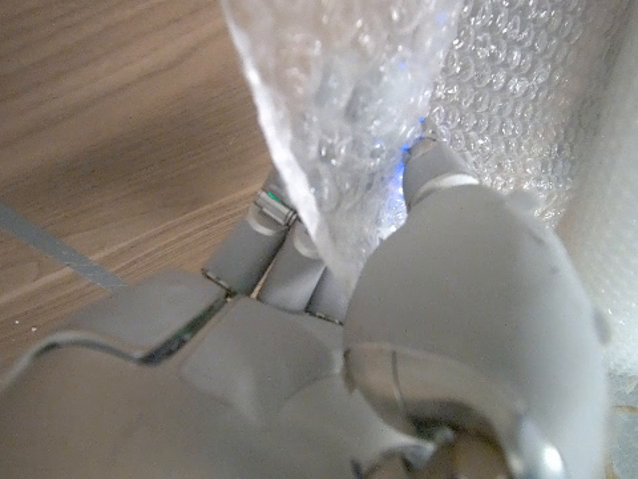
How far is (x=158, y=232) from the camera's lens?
0.284 m

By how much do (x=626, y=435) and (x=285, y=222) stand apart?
52.1cm

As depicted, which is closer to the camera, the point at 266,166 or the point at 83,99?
the point at 83,99

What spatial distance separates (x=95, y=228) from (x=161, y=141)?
0.097 metres

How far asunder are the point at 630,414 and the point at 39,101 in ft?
2.166

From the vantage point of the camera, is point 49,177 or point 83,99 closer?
point 83,99

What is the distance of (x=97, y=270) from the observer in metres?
0.293

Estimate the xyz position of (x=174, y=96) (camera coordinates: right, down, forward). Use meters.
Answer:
(-0.098, -0.090, 0.214)

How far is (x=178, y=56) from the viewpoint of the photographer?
0.200 meters

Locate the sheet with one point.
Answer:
[342, 121]

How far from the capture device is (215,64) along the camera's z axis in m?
0.208

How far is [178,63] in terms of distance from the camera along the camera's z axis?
0.202 m

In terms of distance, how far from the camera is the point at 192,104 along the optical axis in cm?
22.1

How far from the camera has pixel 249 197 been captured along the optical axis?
11.40 inches

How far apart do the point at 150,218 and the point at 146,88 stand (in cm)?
10.6

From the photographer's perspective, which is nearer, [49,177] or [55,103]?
[55,103]

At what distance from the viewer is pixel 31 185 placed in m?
0.226

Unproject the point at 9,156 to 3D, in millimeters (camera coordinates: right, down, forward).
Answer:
(-200, -50, 210)
